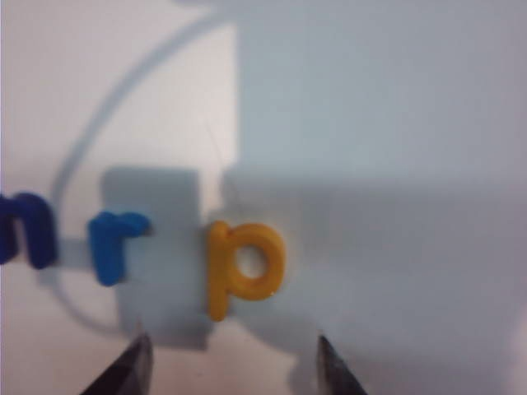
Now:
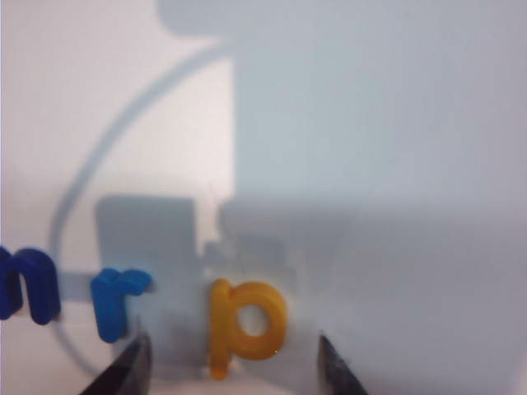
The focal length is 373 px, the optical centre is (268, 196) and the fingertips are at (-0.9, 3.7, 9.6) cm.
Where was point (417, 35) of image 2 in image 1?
out of view
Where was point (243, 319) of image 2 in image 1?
[241, 260]
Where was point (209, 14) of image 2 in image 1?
out of view
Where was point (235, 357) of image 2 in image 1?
[233, 298]
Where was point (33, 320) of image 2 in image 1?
[30, 265]
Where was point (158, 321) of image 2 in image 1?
[156, 263]
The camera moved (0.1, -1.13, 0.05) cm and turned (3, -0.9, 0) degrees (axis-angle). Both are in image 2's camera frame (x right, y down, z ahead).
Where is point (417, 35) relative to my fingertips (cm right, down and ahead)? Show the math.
Same point in image 1: out of view, so can't triangulate
Estimated depth ≈ 8.6 cm
Right of the camera = (x - centre x) * depth / focal length = (417 - 268) * 8.6 / 373 = 3.4 cm
Down from the camera = (y - centre y) * depth / focal length = (35 - 196) * 8.6 / 373 = -3.7 cm
Offset = (right, down, depth) - fingertips = (3.4, -3.7, 8.6) - (-0.9, 3.7, 9.6) = (4.3, -7.4, -1.0) cm
Between the fingers? no
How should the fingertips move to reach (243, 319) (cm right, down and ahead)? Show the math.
Same point in image 1: (241, 260)
Lens distortion: small
Corrected for the turn = (241, 260) rotated by (-3, 0.9, 0) degrees = (247, 280)
Disparity in y = 280 - 319 = -39 px
Pixels from centre = 280 - 196 = 84 px
Depth = (focal length * move down - pixels from centre * move ahead) / disparity = (373 * (-1.13) - 84 * 0.05) / (-39) = (-421.49 - 4.2) / (-39) = -425.69 / (-39) = 10.9 cm
Right of the camera = (x - centre x) * depth / focal length = (243 - 268) * 10.9 / 373 = -0.7 cm
Down from the camera = (y - centre y) * depth / focal length = (319 - 196) * 10.9 / 373 = 3.6 cm
Offset = (right, down, depth) - fingertips = (-0.7, 3.6, 10.9) - (-0.9, 3.7, 9.6) = (0.2, -0.1, 1.3) cm
Between the fingers? maybe
